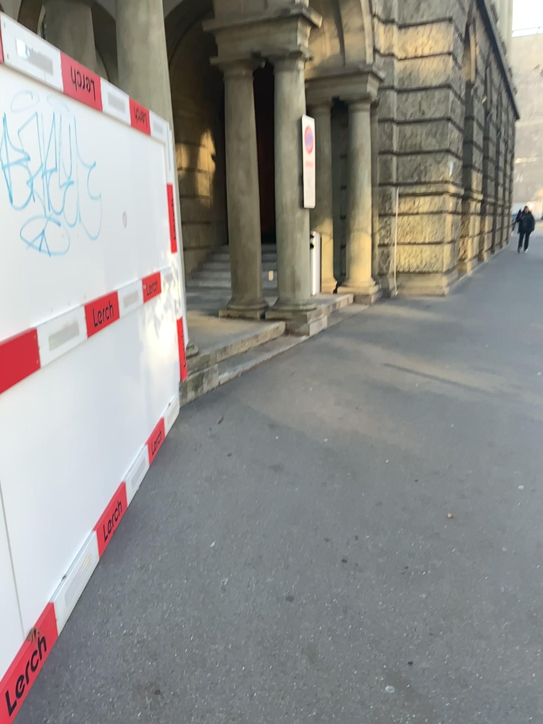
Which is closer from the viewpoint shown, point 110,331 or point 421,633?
point 421,633

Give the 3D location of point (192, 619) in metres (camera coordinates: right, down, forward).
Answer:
(-0.30, 1.02, 2.31)

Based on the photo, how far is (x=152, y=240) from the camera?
407 cm

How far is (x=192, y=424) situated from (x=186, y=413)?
0.89 feet

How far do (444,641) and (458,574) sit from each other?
45cm

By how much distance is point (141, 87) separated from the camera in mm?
4504

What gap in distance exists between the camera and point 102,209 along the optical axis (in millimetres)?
2891

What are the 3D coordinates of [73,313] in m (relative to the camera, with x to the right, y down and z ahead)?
(-0.82, -0.17, 2.51)

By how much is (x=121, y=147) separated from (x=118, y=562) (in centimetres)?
212

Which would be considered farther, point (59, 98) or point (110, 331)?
point (110, 331)

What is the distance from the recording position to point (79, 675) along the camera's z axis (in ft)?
6.71

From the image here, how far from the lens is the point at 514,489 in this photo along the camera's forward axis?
131 inches

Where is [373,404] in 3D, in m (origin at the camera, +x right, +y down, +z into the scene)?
(0.82, 0.40, 4.77)

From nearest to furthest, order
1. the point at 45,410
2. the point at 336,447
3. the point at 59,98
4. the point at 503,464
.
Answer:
the point at 45,410 → the point at 59,98 → the point at 503,464 → the point at 336,447

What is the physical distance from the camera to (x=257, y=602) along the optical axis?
2.40 m

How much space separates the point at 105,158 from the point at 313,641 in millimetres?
2343

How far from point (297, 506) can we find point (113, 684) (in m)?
1.39

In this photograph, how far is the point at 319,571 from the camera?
2.61 metres

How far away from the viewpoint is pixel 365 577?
2559 mm

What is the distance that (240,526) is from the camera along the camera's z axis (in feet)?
9.86

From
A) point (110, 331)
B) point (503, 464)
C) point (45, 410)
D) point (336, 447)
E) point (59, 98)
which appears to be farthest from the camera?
point (336, 447)

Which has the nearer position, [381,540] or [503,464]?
[381,540]

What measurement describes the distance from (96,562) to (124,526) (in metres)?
0.34
